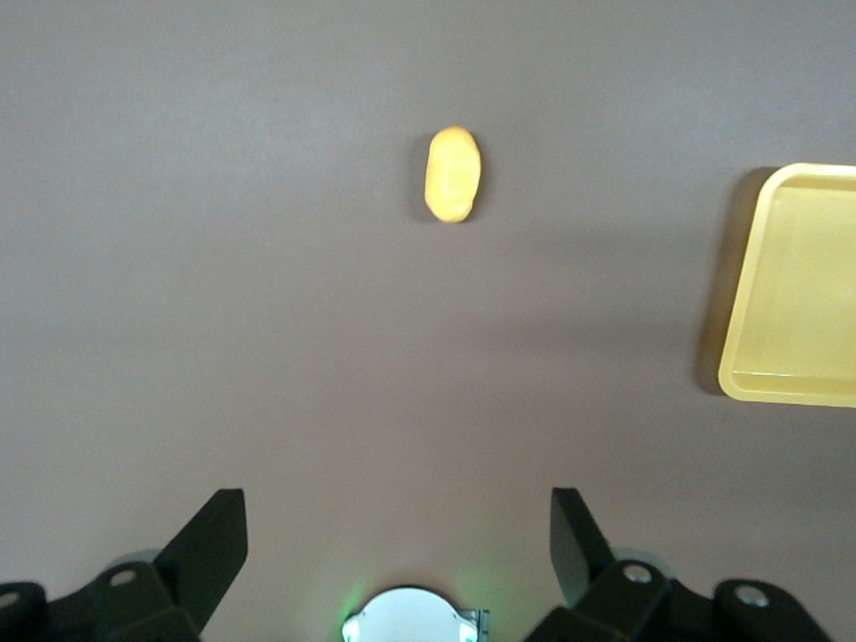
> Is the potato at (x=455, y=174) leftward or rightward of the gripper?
That's right.
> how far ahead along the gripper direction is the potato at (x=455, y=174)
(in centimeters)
Something like 35.5 cm.
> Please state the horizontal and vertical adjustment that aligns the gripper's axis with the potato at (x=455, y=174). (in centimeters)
Move 3.2 cm to the right and 17.9 cm up.
